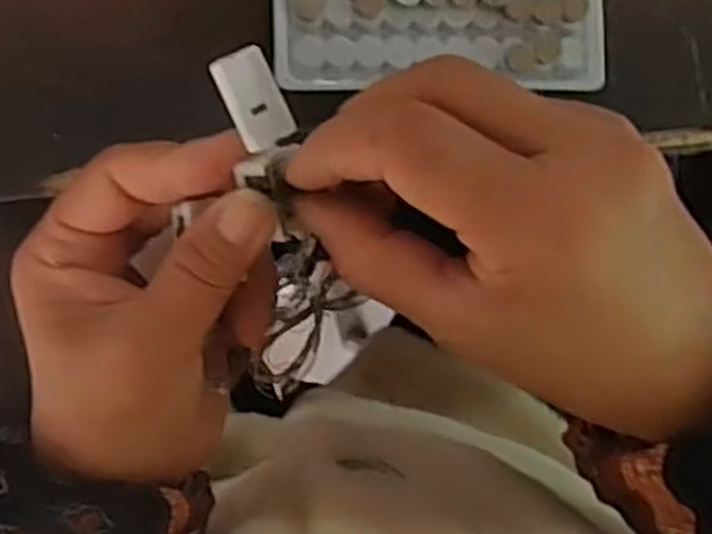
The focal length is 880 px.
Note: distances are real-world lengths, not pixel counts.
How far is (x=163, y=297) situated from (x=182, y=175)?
36 mm

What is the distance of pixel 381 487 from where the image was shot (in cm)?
30.0

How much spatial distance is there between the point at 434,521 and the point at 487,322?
7.9 cm

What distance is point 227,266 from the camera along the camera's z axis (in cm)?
24.6

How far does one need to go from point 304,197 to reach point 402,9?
12.7 cm

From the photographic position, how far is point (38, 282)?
0.254m

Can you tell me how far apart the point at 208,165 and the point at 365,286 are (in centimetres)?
5.6

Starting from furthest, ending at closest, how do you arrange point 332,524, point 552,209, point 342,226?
point 332,524 > point 342,226 > point 552,209

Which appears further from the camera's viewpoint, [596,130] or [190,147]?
[190,147]

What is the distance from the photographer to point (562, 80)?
35.7 centimetres

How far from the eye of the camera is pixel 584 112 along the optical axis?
21.5 centimetres

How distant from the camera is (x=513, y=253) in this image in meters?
0.206

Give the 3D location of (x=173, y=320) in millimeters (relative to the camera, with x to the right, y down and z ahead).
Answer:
(-52, 15, 244)

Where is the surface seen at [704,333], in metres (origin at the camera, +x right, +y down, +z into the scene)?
(0.085, 0.016, 0.233)

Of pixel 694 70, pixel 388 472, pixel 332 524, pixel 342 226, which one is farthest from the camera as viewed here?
pixel 694 70

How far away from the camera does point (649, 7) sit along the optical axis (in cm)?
37.3

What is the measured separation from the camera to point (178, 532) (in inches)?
10.75

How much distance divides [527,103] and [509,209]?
30 mm

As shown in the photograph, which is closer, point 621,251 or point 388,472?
point 621,251

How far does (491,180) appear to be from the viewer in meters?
0.204

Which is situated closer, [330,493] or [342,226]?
[342,226]

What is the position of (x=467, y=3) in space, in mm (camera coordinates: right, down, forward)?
(42, -102, 344)

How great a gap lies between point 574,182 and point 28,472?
0.175 m
